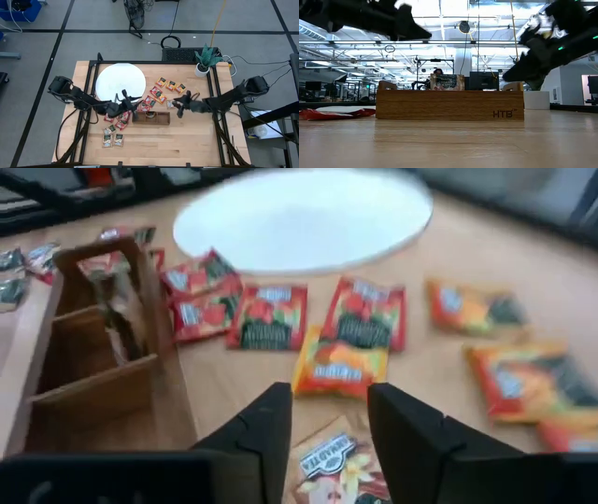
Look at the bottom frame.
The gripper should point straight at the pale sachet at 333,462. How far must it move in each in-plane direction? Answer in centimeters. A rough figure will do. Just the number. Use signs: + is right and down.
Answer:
1, 7
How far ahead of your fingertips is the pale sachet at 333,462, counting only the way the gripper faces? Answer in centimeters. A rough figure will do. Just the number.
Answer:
4
